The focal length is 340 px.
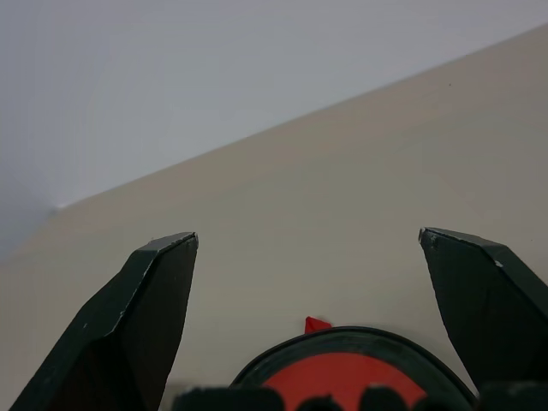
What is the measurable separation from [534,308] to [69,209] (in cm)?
89.0

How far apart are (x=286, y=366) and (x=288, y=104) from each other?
48.7 centimetres

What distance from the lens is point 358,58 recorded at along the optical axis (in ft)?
1.810

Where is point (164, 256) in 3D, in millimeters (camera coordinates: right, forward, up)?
(-24, 76, -12)

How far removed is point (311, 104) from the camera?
60.6cm

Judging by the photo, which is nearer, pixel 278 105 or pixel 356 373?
pixel 356 373

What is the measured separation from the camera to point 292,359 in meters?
0.220

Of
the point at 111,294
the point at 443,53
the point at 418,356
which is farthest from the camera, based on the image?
the point at 443,53

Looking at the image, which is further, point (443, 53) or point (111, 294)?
point (443, 53)

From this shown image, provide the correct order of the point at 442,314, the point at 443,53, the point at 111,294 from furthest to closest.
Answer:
the point at 443,53 > the point at 442,314 > the point at 111,294

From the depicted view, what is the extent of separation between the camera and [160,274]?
7.3 cm

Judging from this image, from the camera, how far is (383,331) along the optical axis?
0.208 metres

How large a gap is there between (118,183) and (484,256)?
79.7 cm

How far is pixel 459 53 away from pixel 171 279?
0.616 meters

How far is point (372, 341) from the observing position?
0.681 ft

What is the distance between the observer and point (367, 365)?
19.9cm

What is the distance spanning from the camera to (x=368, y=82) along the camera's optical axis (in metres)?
0.572

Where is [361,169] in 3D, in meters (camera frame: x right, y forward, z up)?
(0.108, 0.399, 0.043)

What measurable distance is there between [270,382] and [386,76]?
51.8cm

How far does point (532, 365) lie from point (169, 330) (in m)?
0.074

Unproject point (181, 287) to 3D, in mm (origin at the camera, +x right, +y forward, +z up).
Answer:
(-23, 87, -21)

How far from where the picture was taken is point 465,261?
7.9cm
